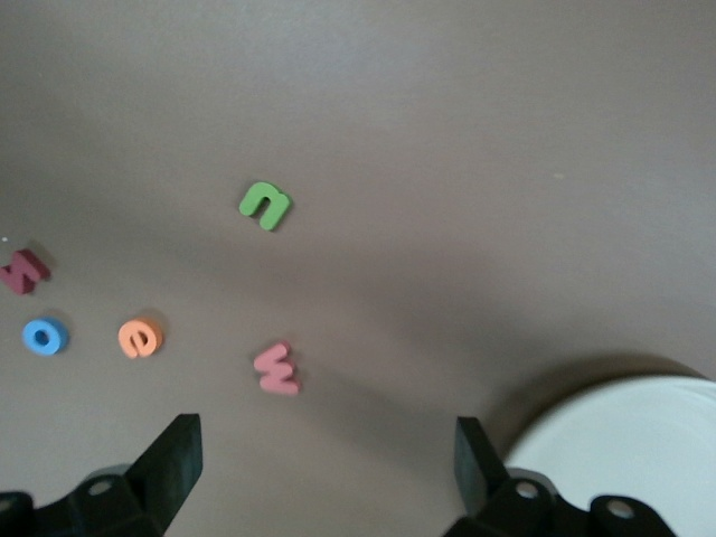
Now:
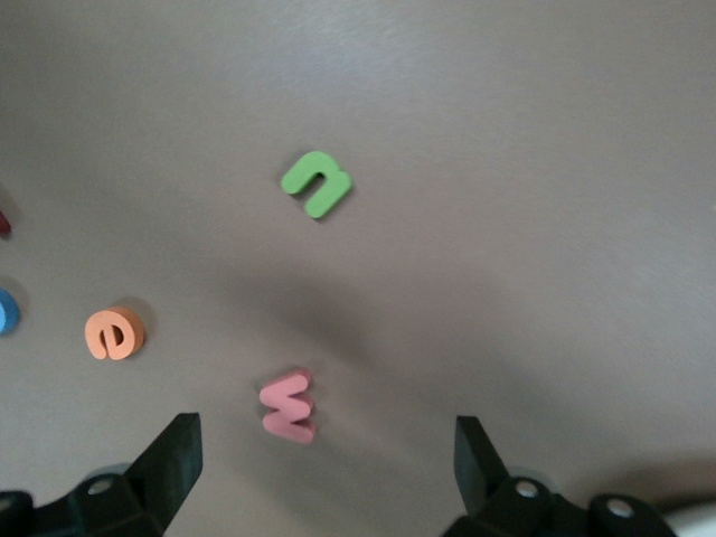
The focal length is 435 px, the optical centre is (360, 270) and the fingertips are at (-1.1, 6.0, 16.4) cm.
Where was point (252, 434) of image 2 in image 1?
[252, 394]
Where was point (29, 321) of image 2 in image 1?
[76, 338]
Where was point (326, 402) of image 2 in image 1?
[304, 362]
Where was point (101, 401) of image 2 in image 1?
[140, 388]
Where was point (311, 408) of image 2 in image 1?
[293, 369]
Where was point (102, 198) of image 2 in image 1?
[112, 239]
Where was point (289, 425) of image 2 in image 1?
[279, 383]
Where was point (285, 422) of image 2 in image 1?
[276, 381]
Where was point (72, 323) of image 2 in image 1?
[108, 335]
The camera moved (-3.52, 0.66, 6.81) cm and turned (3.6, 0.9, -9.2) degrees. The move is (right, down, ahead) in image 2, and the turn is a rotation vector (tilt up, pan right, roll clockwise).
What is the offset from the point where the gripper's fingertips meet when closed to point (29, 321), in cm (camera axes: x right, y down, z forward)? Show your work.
Same point in image 1: (76, 338)
Lens distortion: small
With the camera's turn undone = (76, 338) rotated by (-3.6, -0.9, 9.2) degrees = (54, 319)
Parallax in x = 54 - 29 = 25 px
Pixels from centre = 54 - 360 = -306 px
Depth = (focal length × move right - pixels from centre × move ahead) / parallax = (435 × (-3.52) - (-306) × 6.81) / 25 = (-1531.2 - (-2083.86)) / 25 = 552.66 / 25 = 22.1 cm
Right of the camera ≈ -17.1 cm
Down from the camera ≈ 2.6 cm
From the fingertips = (right, down, depth) - fingertips = (-17.1, 2.6, 22.1) - (-1.1, 6.0, 16.4) = (-16.0, -3.4, 5.7) cm
Between the fingers? no
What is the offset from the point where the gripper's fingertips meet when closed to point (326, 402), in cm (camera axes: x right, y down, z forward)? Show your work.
Same point in image 1: (304, 362)
Lens distortion: small
With the camera's turn undone = (304, 362) rotated by (-3.6, -0.9, 9.2) degrees = (280, 380)
Parallax in x = 280 - 326 = -46 px
Pixels from centre = 280 - 360 = -80 px
Depth = (focal length × move right - pixels from centre × move ahead) / parallax = (435 × (-3.52) - (-80) × 6.81) / (-46) = (-1531.2 - (-544.8)) / (-46) = -986.4 / (-46) = 21.4 cm
Right of the camera = (x - centre x) × depth / focal length = (326 - 360) × 21.4 / 435 = -1.7 cm
Down from the camera = (y - centre y) × depth / focal length = (402 - 270) × 21.4 / 435 = 6.5 cm
From the fingertips = (right, down, depth) - fingertips = (-1.7, 6.5, 21.4) - (-1.1, 6.0, 16.4) = (-0.6, 0.5, 5.0) cm
Between the fingers? no
